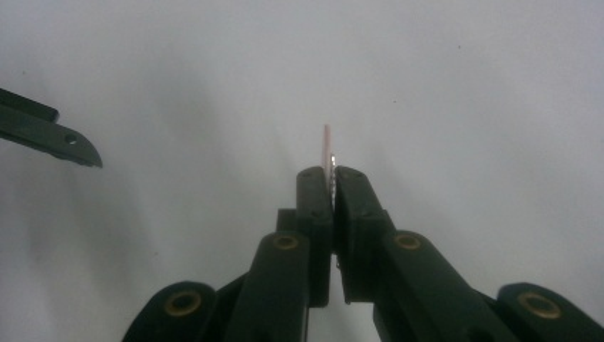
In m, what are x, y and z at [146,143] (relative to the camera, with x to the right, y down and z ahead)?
(-0.087, -0.015, 0.172)

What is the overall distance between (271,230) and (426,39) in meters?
0.14

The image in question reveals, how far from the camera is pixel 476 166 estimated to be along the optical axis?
156 mm

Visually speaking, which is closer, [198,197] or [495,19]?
[198,197]

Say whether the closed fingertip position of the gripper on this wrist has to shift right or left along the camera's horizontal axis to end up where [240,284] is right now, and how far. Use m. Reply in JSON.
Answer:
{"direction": "left", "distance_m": 0.022}

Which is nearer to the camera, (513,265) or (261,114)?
(513,265)

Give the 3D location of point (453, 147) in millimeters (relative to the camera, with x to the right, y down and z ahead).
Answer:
(79, -12, 159)

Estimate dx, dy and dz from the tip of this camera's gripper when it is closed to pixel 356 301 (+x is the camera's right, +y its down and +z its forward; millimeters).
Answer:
(5, 26, -36)

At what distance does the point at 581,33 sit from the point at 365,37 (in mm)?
121

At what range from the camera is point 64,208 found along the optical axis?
0.16 metres

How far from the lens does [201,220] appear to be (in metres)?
0.16

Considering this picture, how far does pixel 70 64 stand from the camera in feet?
0.63

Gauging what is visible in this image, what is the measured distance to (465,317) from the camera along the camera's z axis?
0.159ft

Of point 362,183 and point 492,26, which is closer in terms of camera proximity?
point 362,183

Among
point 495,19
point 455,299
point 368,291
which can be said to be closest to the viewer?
point 455,299

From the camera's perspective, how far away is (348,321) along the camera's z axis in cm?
13.8

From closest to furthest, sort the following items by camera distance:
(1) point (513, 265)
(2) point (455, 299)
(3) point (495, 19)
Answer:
(2) point (455, 299), (1) point (513, 265), (3) point (495, 19)

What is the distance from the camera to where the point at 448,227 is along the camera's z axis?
0.15m

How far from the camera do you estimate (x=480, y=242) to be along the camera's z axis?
0.14 metres

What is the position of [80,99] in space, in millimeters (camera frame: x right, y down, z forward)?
(-132, -43, 184)

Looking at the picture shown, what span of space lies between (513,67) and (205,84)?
0.17 metres

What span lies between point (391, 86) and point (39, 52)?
0.725 ft

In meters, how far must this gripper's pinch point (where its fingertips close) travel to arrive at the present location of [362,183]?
0.02

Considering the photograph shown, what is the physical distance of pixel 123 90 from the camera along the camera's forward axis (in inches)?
7.22

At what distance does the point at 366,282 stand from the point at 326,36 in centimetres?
15.5

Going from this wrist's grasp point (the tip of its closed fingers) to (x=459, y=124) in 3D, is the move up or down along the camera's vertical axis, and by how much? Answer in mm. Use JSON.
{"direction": "up", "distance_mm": 31}
